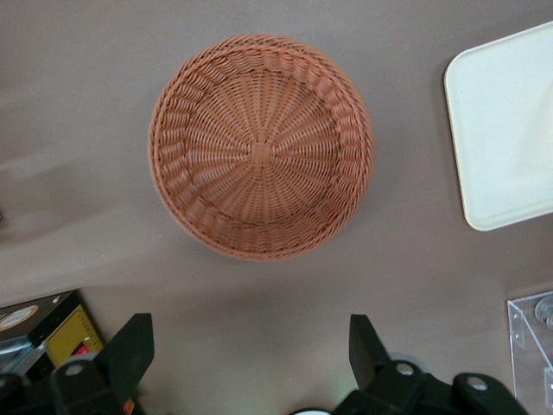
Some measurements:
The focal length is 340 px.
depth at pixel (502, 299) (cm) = 56.8
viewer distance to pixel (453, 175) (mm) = 499
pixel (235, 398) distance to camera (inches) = 25.1
